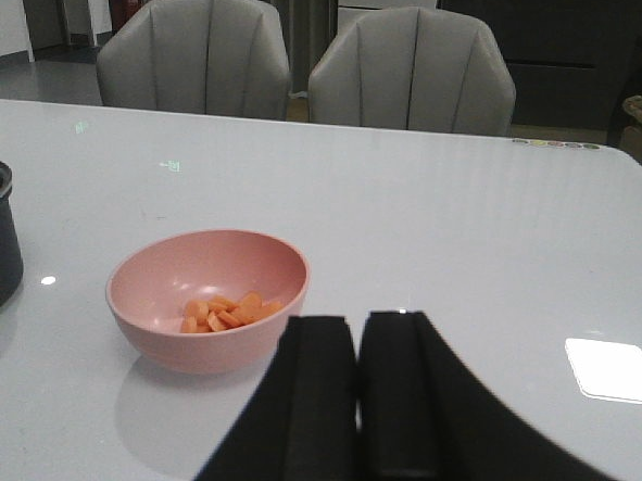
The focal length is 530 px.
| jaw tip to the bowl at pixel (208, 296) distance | 32.1 centimetres |
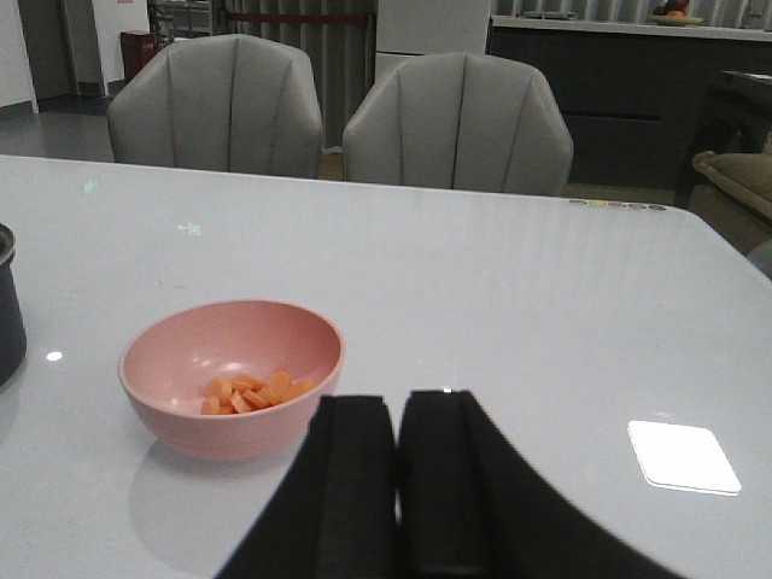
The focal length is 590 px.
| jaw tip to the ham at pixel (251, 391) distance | 29.8 centimetres |
